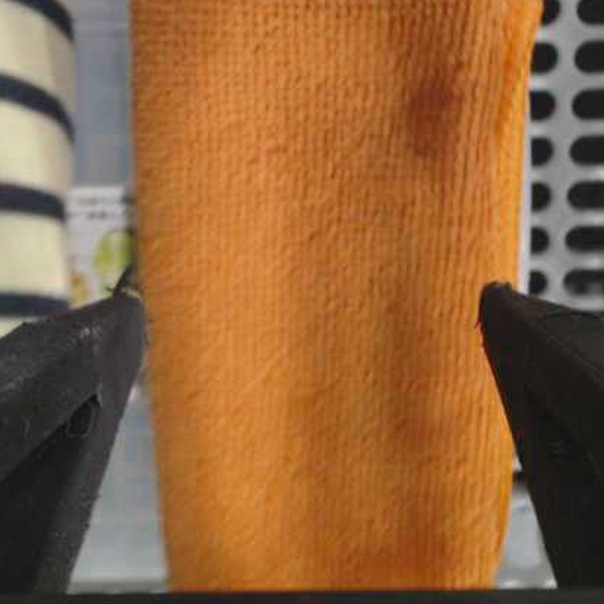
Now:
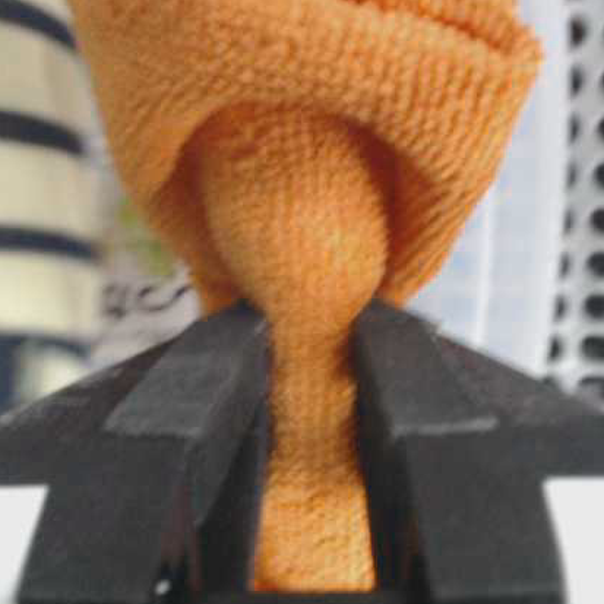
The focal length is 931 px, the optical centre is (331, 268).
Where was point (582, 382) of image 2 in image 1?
hidden
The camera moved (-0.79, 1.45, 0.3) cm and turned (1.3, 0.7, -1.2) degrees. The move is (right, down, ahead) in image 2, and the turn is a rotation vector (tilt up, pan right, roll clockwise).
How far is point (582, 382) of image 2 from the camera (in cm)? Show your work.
Match in image 1: hidden, so can't triangulate
Estimated depth ≈ 29.9 cm
